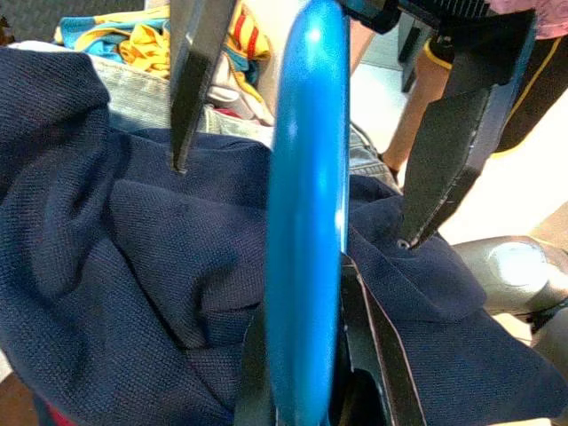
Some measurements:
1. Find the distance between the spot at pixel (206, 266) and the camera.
13.5 centimetres
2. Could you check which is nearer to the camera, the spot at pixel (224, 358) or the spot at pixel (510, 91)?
The spot at pixel (510, 91)
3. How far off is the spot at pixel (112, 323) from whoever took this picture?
12.1 centimetres
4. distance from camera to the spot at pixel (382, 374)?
6.3 centimetres
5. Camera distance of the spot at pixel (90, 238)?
13.6 centimetres
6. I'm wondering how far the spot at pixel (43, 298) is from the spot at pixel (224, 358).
6.6 centimetres
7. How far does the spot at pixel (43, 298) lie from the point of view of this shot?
12.5 centimetres
